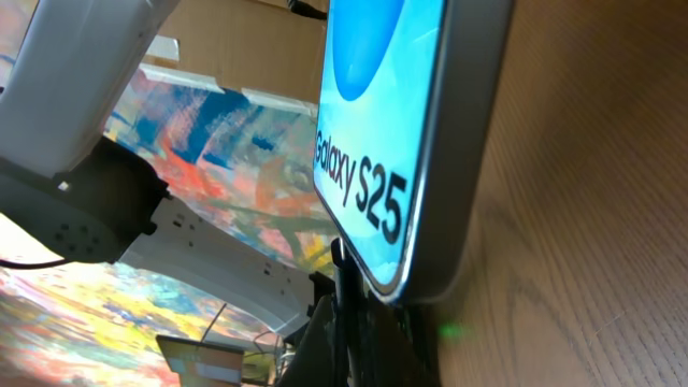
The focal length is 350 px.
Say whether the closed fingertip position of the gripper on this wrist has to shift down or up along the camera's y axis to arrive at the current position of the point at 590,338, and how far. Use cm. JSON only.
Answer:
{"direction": "down", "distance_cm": 6.2}

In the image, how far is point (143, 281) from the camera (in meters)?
1.54

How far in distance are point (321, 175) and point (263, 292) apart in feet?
1.10

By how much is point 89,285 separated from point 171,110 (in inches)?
45.80

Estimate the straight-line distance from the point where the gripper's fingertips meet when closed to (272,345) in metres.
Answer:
1.89

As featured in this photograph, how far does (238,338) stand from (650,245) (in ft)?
6.48

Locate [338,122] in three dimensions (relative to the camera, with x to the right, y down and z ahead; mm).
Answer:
(-1, -15, 75)

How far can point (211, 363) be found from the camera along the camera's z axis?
5.406 feet

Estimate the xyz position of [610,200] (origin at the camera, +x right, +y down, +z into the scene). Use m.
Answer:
(0.181, 0.006, 0.232)

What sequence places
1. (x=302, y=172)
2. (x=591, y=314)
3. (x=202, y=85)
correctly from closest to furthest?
(x=591, y=314), (x=202, y=85), (x=302, y=172)

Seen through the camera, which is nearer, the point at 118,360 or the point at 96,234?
the point at 96,234

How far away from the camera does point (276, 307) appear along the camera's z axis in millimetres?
394

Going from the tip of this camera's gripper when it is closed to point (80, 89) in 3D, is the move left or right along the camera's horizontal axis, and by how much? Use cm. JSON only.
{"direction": "left", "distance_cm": 18.3}

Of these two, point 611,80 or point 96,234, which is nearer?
point 611,80

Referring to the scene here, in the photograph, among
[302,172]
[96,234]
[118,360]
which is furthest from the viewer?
[118,360]

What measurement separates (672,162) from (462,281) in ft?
0.73

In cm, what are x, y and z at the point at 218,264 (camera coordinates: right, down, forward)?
(-13.0, 7.8, 37.2)

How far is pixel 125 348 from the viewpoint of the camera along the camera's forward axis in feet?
6.76

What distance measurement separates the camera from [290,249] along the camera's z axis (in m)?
1.32

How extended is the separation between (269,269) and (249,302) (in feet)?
0.14

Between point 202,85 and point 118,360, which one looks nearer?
point 202,85

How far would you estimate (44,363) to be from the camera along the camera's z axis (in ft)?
7.38

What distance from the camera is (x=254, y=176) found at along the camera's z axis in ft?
3.46

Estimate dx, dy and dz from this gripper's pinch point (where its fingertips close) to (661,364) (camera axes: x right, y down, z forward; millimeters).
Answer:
(174, 59, 93)

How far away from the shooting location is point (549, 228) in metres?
0.28

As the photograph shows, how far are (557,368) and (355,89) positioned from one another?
0.28m

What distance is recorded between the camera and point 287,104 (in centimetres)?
86.2
